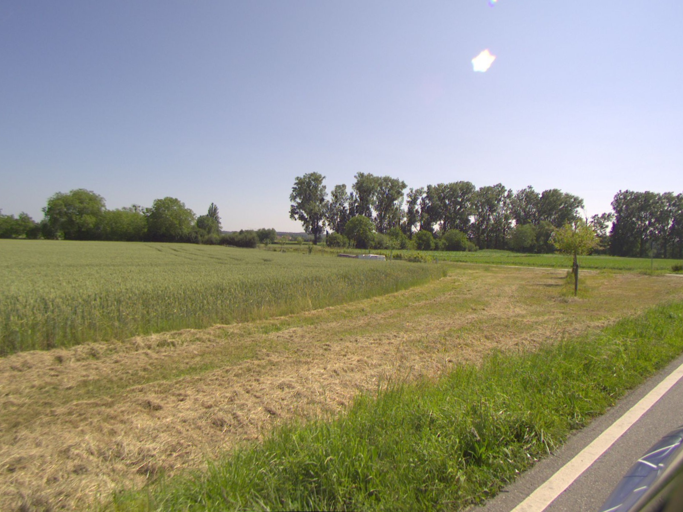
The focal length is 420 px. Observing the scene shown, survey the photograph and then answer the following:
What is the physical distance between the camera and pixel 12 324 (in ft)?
22.7

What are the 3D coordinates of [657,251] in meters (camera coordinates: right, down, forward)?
(25.61, -0.34, 36.44)

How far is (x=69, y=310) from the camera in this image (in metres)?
7.76

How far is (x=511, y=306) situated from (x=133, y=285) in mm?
12628

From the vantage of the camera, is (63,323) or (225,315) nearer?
(63,323)

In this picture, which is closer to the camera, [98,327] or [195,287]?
[98,327]

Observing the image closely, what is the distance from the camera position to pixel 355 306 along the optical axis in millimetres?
13862

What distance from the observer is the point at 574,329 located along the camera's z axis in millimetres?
10398

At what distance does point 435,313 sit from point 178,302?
7525mm

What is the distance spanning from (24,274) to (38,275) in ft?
2.66

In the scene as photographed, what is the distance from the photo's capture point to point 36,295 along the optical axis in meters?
8.36

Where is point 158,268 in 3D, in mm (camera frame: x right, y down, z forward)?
(-8561, 552, 19248)

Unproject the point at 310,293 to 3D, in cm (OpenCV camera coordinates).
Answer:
(-100, 114, 1332)

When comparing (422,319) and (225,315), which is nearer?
(225,315)

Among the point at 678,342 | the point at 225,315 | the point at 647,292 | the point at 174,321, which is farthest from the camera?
the point at 647,292

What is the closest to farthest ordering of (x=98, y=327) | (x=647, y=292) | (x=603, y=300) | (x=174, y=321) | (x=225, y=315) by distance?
(x=98, y=327) → (x=174, y=321) → (x=225, y=315) → (x=603, y=300) → (x=647, y=292)

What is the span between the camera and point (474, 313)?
1338 cm

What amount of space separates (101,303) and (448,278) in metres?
22.3

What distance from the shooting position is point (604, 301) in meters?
18.8

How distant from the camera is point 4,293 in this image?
27.2 feet

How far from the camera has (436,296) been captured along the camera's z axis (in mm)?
17502

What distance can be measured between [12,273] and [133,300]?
8.36 meters

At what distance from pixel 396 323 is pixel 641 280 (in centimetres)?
2547
